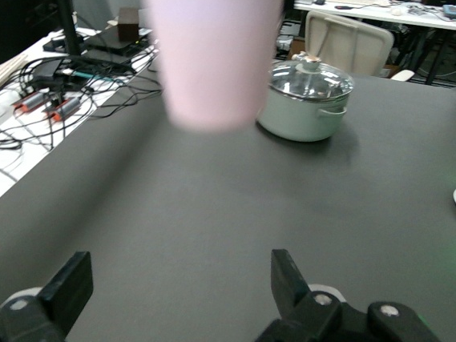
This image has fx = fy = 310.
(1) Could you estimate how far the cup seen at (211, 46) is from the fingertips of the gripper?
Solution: 12.6cm
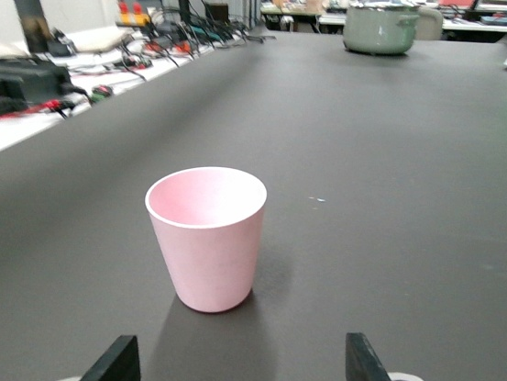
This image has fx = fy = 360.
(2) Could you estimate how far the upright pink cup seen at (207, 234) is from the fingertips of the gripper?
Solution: 7.2cm
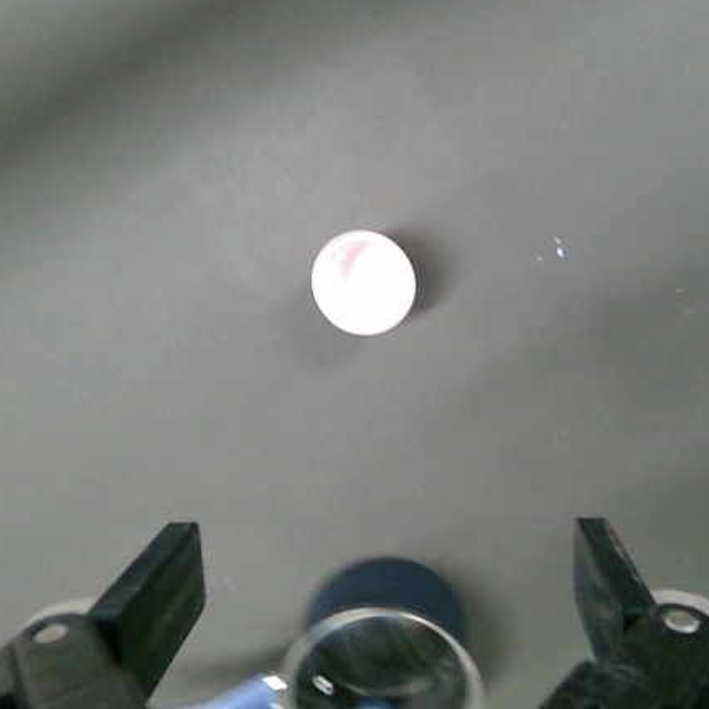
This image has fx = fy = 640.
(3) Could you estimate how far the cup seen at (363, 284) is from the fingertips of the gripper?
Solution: 38.7cm
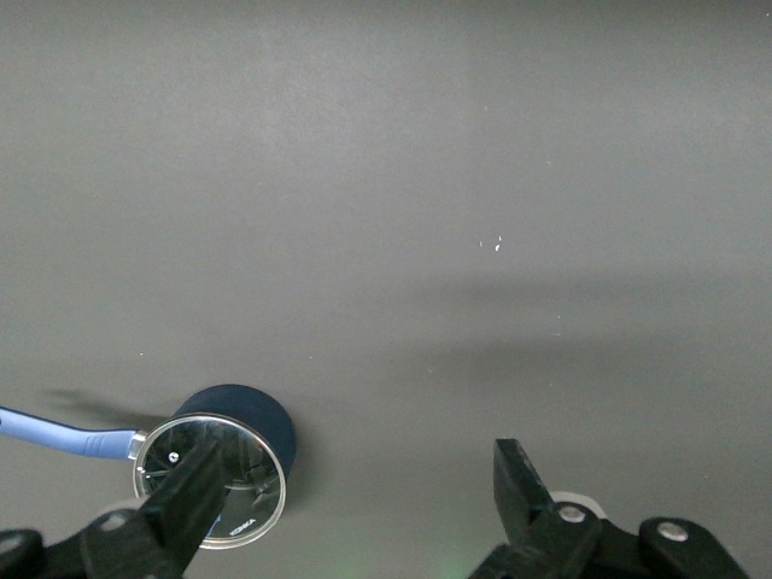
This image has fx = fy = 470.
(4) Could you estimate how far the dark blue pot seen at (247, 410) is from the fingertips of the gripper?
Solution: 41.8cm
